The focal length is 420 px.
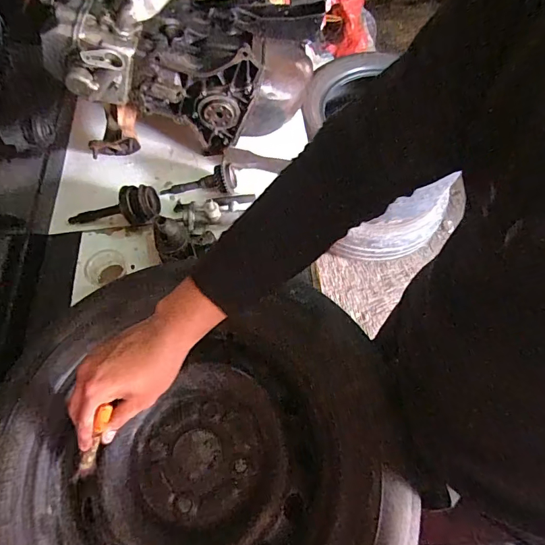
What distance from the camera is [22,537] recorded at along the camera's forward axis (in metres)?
0.475

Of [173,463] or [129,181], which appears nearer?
[173,463]

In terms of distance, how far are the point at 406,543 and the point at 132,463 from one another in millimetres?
338

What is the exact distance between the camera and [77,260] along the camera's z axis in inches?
32.26

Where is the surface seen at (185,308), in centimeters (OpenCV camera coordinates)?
(-8.6, 3.5, 41.7)

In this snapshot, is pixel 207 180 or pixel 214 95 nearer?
pixel 214 95

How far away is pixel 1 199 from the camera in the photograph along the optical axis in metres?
0.866

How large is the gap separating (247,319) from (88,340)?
0.695ft

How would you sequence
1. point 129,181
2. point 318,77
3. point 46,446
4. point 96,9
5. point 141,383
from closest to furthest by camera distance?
point 141,383
point 46,446
point 96,9
point 129,181
point 318,77

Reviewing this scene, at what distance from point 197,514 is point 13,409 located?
255 mm

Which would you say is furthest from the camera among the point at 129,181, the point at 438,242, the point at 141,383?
the point at 438,242

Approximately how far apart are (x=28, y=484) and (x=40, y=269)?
0.418 meters

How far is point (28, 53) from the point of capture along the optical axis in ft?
2.686

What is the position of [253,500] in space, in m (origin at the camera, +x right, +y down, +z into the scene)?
(-0.024, 0.280, 0.529)

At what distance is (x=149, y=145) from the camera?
0.936 meters

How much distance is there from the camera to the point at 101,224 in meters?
0.860

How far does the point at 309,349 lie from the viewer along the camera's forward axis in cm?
58.2

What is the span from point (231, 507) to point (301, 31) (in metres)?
0.816

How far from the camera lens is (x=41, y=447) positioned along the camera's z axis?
0.517 meters

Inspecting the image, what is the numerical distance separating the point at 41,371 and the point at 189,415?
197mm

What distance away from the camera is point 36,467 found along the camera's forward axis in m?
0.509

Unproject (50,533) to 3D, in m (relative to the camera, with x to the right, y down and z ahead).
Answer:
(-0.251, 0.293, 0.489)

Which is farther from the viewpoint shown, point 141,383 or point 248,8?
point 248,8
